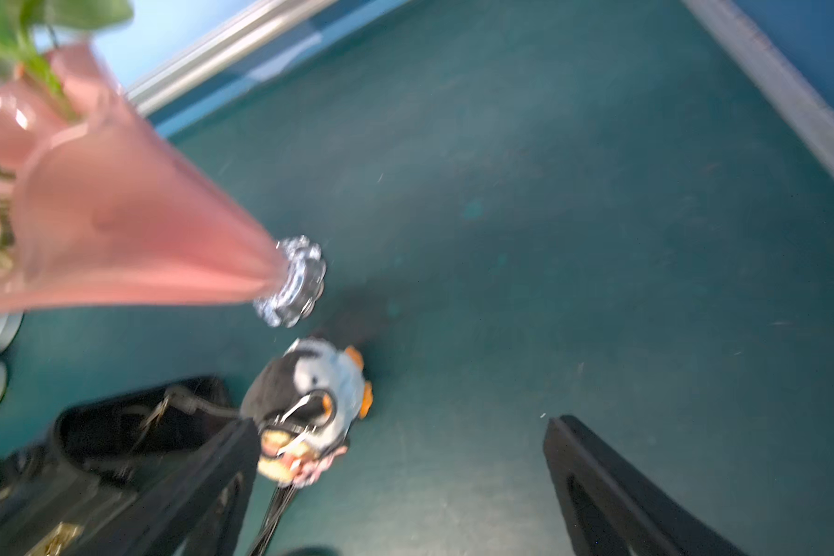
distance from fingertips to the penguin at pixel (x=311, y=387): 133 millimetres
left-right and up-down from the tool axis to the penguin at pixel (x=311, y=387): 61 millimetres to the left; 72 millimetres down
